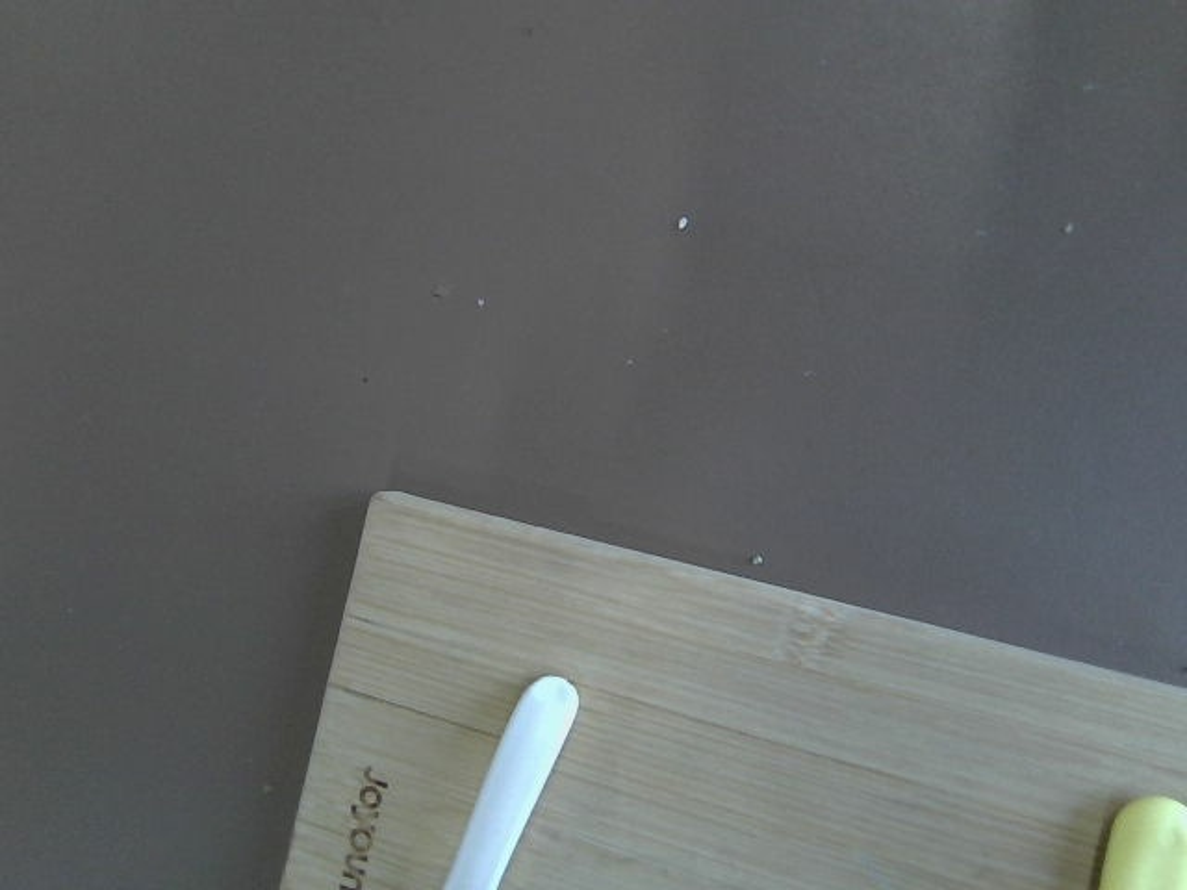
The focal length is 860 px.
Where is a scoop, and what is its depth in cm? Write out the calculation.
Position in the image: (533, 737)
Edge pixels: (486, 776), (537, 799)
Apparent span = √((537 - 486)² + (799 - 776)²) = 56 px
Real span ≈ 1.6 cm
Depth = focal length · real span / apparent span = 860 · 1.6 / 56 = 24.6 cm
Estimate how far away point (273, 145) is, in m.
0.312
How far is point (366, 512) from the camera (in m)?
0.279
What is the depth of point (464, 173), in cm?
29.6
